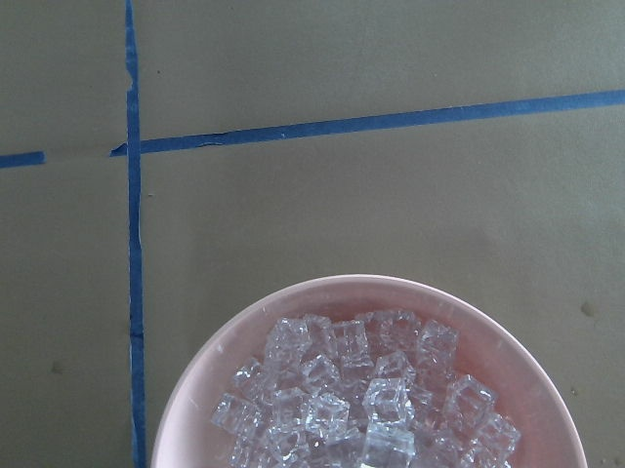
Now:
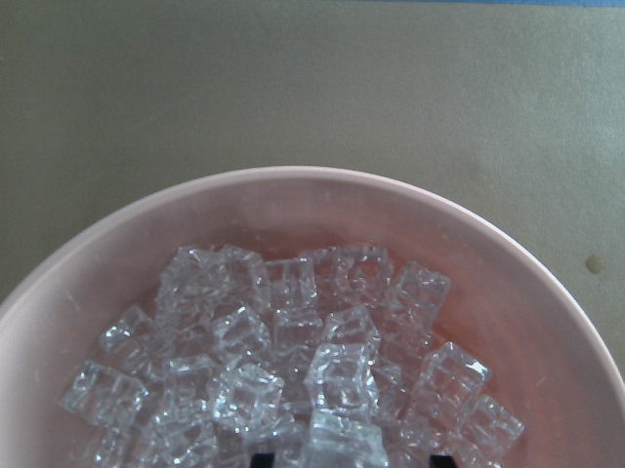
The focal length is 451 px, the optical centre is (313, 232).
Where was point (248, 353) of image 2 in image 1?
[325, 386]
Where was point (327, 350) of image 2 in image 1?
[378, 382]
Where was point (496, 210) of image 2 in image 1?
[504, 271]
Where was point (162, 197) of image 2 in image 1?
[272, 297]
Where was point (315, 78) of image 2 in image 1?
[360, 186]
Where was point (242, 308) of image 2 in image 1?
[319, 355]
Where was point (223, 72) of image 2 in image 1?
[295, 188]
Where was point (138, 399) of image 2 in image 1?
[256, 418]
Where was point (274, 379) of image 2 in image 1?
[343, 403]
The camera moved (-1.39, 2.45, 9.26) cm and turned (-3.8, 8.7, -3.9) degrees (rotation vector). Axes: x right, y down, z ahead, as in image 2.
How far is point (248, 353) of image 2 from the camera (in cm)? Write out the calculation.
Same point in image 1: (325, 386)
Lens distortion: small
With the camera's turn undone = (325, 386) rotated by (3.8, -8.7, 3.9) degrees = (247, 353)
Disparity in x = 247 − 248 = -1 px, too small to triangulate
Depth ≈ 17.7 cm
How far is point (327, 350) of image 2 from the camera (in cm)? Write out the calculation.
Same point in image 1: (378, 382)
Lens distortion: small
With the camera's turn undone = (378, 382) rotated by (3.8, -8.7, 3.9) degrees = (299, 350)
Disparity in x = 299 − 327 = -28 px
Pixels from centre = 299 − 313 = -14 px
Depth = (focal length × move right − pixels from centre × move ahead) / disparity = (451 × (-1.39) − (-14) × 9.26) / (-28) = (-626.89 − (-129.64)) / (-28) = -497.25 / (-28) = 17.8 cm
